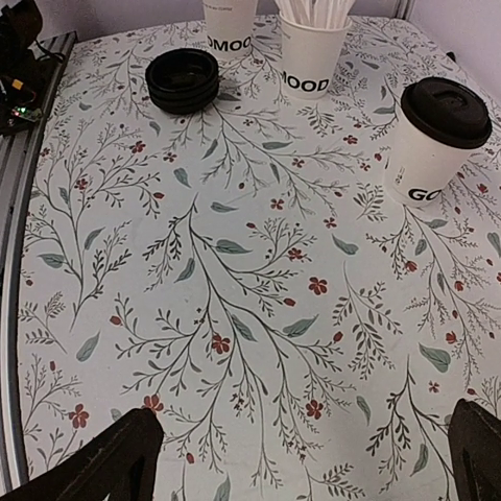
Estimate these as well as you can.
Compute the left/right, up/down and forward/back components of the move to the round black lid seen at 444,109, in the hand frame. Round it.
12 centimetres to the right / 8 centimetres up / 23 centimetres forward
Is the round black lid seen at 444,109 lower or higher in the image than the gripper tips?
higher
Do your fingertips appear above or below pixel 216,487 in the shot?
above
